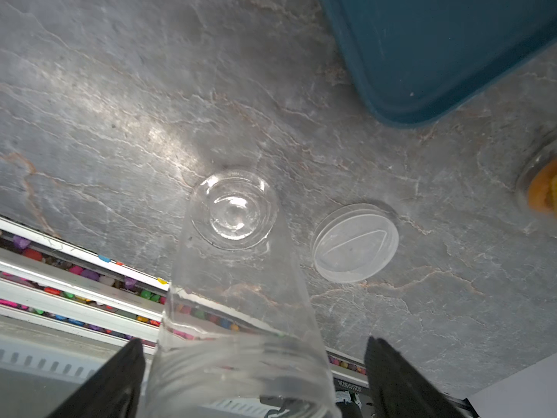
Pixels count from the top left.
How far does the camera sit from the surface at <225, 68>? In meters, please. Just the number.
0.13
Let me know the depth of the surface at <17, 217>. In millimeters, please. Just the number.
149
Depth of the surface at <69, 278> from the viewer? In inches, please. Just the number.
7
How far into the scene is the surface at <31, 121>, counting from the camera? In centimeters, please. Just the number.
12
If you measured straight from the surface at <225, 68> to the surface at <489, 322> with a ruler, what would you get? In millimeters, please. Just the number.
372
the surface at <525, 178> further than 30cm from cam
no
